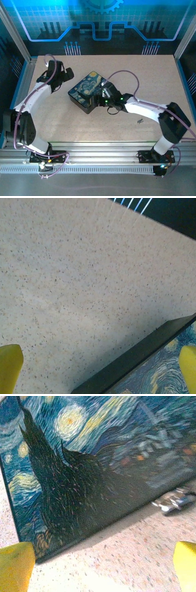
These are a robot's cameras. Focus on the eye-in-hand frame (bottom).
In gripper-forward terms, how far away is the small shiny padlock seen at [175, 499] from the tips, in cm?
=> 3.0 cm.
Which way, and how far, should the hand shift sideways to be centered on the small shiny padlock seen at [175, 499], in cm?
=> 4.7 cm right.
